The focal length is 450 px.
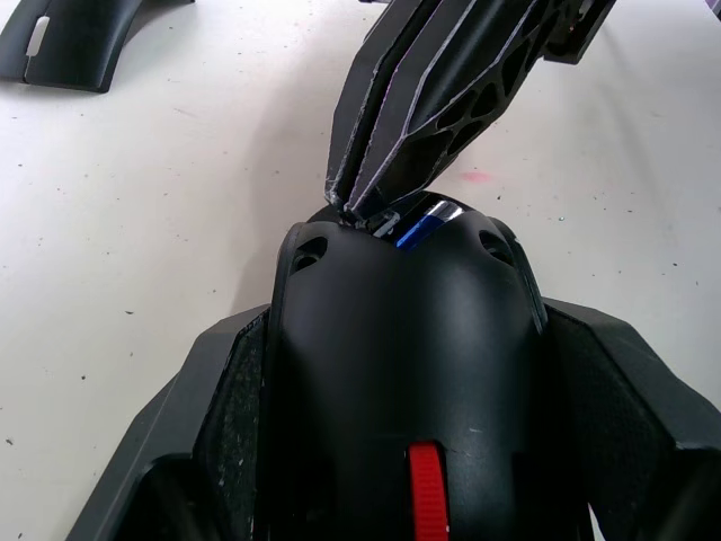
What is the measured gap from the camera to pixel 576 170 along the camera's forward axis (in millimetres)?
151

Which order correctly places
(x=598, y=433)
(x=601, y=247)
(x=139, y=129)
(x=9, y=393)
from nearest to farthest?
1. (x=598, y=433)
2. (x=9, y=393)
3. (x=601, y=247)
4. (x=139, y=129)

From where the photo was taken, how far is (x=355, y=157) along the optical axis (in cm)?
9.5

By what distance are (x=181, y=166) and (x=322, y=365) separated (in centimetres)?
10.5

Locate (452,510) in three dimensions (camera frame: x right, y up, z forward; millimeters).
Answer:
(13, -35, 66)

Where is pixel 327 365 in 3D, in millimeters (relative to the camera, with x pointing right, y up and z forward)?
(-6, -16, 79)

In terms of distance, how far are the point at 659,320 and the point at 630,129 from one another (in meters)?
0.091

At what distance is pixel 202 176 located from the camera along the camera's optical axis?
0.147 metres

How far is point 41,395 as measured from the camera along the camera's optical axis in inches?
3.92

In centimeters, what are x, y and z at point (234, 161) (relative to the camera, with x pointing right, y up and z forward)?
(-4.4, 4.0, 15.2)

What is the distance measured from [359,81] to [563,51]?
0.060 m

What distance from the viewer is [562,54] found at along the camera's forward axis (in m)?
0.114

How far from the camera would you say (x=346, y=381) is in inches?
3.02

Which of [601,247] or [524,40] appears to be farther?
[601,247]

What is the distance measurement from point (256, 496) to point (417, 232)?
0.191 ft

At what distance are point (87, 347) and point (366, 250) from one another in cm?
7.3

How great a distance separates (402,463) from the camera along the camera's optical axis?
69mm

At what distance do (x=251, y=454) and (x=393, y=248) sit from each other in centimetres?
4.7

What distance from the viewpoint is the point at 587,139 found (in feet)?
0.534

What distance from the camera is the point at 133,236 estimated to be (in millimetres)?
130

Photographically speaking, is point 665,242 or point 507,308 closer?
point 507,308

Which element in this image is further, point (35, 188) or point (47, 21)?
point (47, 21)

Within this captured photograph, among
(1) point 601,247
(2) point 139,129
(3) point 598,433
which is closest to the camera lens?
(3) point 598,433
